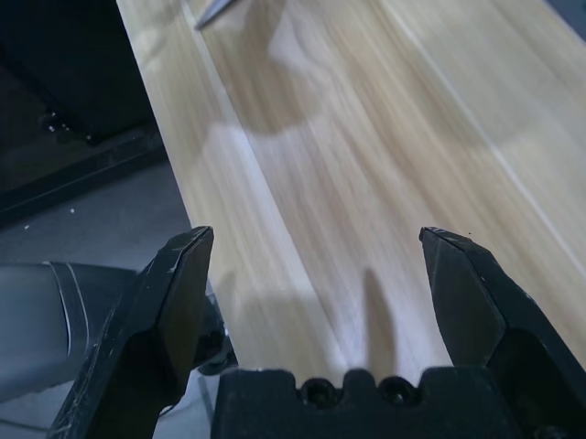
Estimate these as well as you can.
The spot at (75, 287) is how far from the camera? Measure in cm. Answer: 26.2
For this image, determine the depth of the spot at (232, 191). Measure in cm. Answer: 22.4
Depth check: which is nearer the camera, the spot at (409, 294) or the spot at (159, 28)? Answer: spot at (409, 294)
